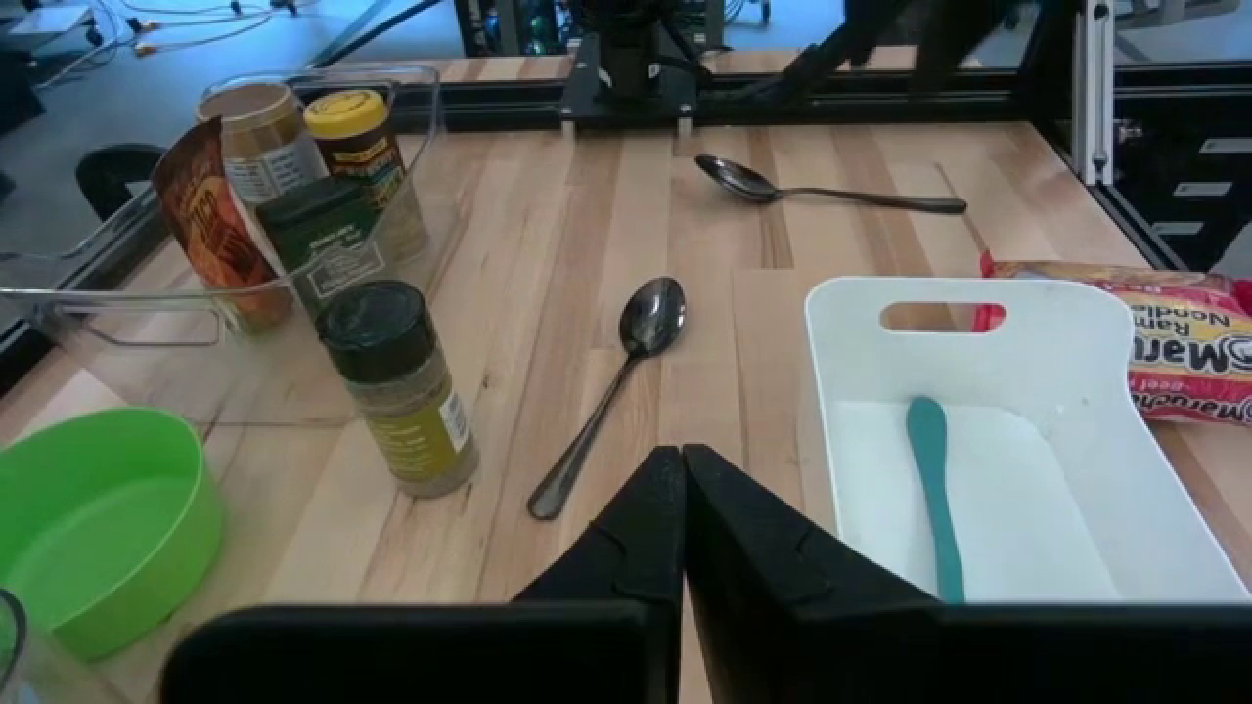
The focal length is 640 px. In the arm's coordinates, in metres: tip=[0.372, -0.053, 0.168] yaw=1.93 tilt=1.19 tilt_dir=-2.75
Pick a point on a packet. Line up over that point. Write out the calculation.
Packet: at (1188, 306)
Where the gripper would land: below the image
Error right in the image ≈ 0.260 m
Error up in the image ≈ 0.183 m
Image right, in the arm's axes = (cos(yaw), sin(yaw)) = (cos(1.93), sin(1.93)) = (-0.352, 0.936)
Image up, in the arm's axes = (-sin(yaw), cos(yaw)) = (-0.936, -0.352)
Move = error right × image right + error up × image up = 0.260 × (-0.352, 0.936) + 0.183 × (-0.936, -0.352) = (-0.263, 0.179) m
Target = tip + move = (0.372, -0.053) + (-0.263, 0.179) = (0.109, 0.126) m
Distance to move = √((-0.263)² + 0.179²) = 0.318 m
Lined up to begin with (within 0.02 m)? 0.318 ≥ 0.02, so no
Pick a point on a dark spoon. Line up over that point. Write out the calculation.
Dark spoon: at (654, 315)
Where the gripper would land: below the image
Error right in the image ≈ -0.007 m
Error up in the image ≈ 0.230 m
Image right, in the arm's axes = (cos(yaw), sin(yaw)) = (cos(1.93), sin(1.93)) = (-0.352, 0.936)
Image up, in the arm's axes = (-sin(yaw), cos(yaw)) = (-0.936, -0.352)
Move = error right × image right + error up × image up = -0.007 × (-0.352, 0.936) + 0.230 × (-0.936, -0.352) = (-0.213, -0.088) m
Target = tip + move = (0.372, -0.053) + (-0.213, -0.088) = (0.159, -0.141) m
Distance to move = √((-0.213)² + (-0.088)²) = 0.230 m
Lined up to begin with (within 0.02 m)? 0.230 ≥ 0.02, so no
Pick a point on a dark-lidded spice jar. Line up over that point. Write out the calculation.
Dark-lidded spice jar: at (376, 329)
Where the gripper would land: below the image
Error right in the image ≈ -0.117 m
Error up in the image ≈ 0.125 m
Image right, in the arm's axes = (cos(yaw), sin(yaw)) = (cos(1.93), sin(1.93)) = (-0.352, 0.936)
Image up, in the arm's axes = (-sin(yaw), cos(yaw)) = (-0.936, -0.352)
Move = error right × image right + error up × image up = -0.117 × (-0.352, 0.936) + 0.125 × (-0.936, -0.352) = (-0.076, -0.154) m
Target = tip + move = (0.372, -0.053) + (-0.076, -0.154) = (0.296, -0.207) m
Distance to move = √((-0.076)² + (-0.154)²) = 0.172 m
Lined up to begin with (within 0.02 m)? 0.172 ≥ 0.02, so no
